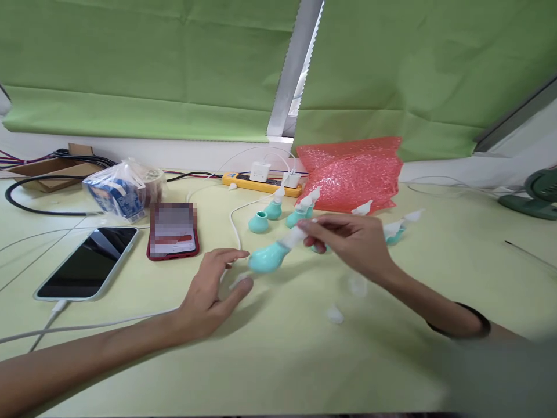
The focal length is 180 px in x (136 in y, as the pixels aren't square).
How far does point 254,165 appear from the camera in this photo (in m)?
0.461

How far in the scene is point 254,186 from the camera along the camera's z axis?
499 mm

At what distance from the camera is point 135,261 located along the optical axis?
241mm

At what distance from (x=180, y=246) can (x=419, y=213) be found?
1.332ft

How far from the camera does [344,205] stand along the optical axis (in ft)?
1.539

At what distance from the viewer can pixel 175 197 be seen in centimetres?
40.3

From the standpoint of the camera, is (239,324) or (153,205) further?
(153,205)

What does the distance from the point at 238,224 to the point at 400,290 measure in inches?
10.36

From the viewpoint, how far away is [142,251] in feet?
0.841

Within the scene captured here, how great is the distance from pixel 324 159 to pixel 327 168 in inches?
1.82

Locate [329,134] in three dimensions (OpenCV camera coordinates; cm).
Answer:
(13.2, -26.7, 54.8)

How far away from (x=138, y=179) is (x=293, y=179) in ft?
1.144

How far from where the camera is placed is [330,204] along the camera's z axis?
1.539 ft

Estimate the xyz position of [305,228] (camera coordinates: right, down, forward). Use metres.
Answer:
(0.026, 0.026, 0.199)

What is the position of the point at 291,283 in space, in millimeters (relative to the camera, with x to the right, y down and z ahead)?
(17, 145, 280)

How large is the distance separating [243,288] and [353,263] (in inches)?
4.34

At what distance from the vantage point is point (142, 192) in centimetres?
29.3

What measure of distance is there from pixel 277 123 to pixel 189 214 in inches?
17.52

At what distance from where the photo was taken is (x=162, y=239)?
27.9cm

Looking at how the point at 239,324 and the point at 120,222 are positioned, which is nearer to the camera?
the point at 239,324
